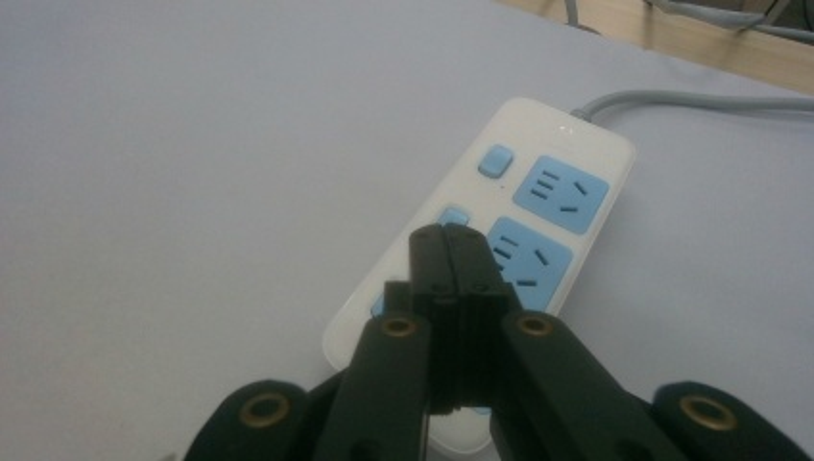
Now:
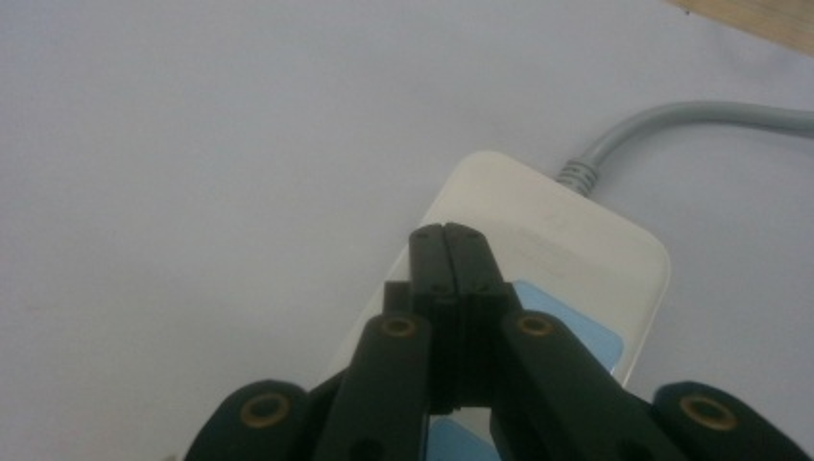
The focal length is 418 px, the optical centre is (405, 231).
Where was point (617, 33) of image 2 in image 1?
[600, 59]
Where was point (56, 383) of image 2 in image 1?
[249, 231]
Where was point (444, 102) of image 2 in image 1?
[490, 93]
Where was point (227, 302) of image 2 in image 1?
[356, 192]
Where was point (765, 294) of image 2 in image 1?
[709, 196]
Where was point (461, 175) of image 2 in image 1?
[507, 108]
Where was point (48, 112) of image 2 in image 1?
[243, 95]
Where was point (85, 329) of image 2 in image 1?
[266, 204]
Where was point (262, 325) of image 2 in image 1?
[378, 205]
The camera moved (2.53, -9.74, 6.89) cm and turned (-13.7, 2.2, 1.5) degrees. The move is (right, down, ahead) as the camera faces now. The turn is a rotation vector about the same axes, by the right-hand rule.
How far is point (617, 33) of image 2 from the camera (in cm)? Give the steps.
In image 1: (600, 59)
Lens distortion: small
With the camera's turn undone = (600, 59) rotated by (13.7, -2.2, -1.5) degrees = (601, -75)
Parallax in y = -75 - 33 = -108 px
Pixels from centre = -75 - 231 = -306 px
Depth = (focal length * move down - pixels from centre * move ahead) / parallax = (418 * (-9.74) - (-306) * 6.89) / (-108) = (-4071.32 - (-2108.34)) / (-108) = -1962.98 / (-108) = 18.2 cm
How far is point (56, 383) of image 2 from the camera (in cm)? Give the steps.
In image 1: (249, 231)
Lens distortion: small
With the camera's turn undone = (249, 231) rotated by (13.7, -2.2, -1.5) degrees = (224, 133)
Parallax in y = 133 - 383 = -250 px
Pixels from centre = 133 - 231 = -98 px
Depth = (focal length * move down - pixels from centre * move ahead) / parallax = (418 * (-9.74) - (-98) * 6.89) / (-250) = (-4071.32 - (-675.22)) / (-250) = -3396.1 / (-250) = 13.6 cm
